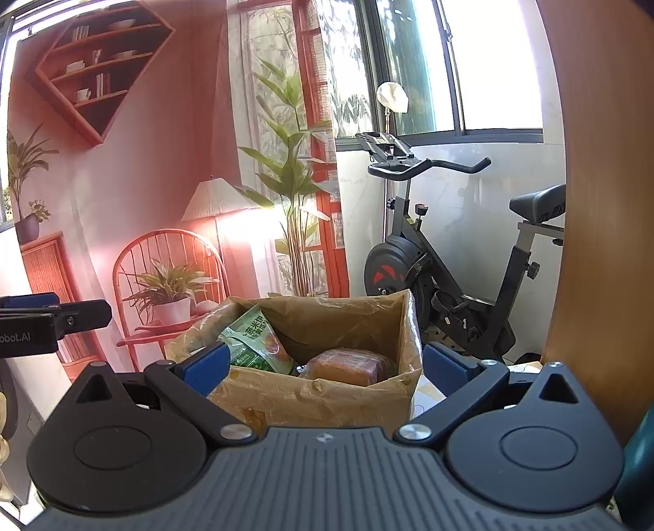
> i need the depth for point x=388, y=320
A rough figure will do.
Depth: 43 cm.
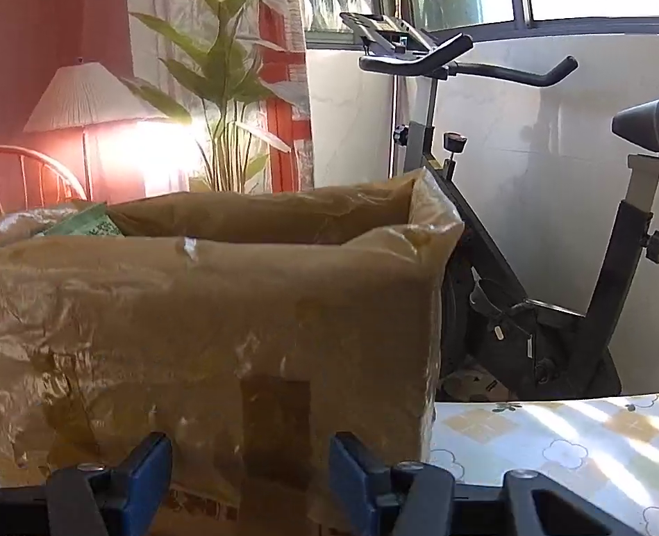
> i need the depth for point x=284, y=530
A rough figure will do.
Depth: 21 cm.
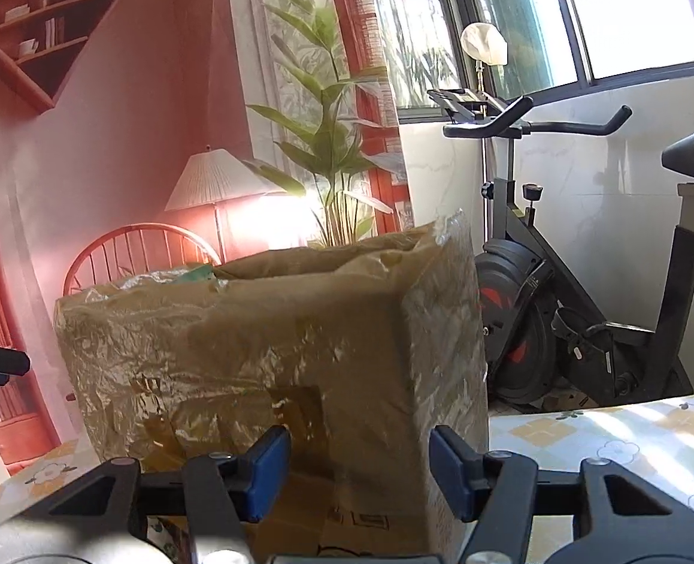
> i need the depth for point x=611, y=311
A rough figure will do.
Depth: 121 cm.
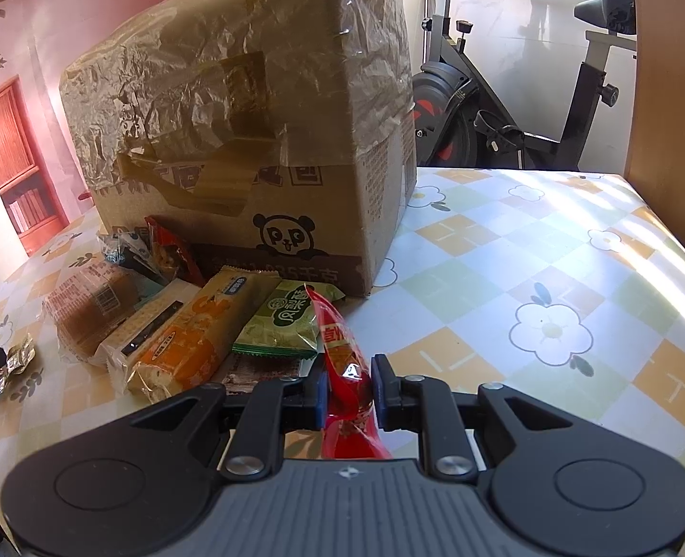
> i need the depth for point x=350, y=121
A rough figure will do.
Depth: 18 cm.
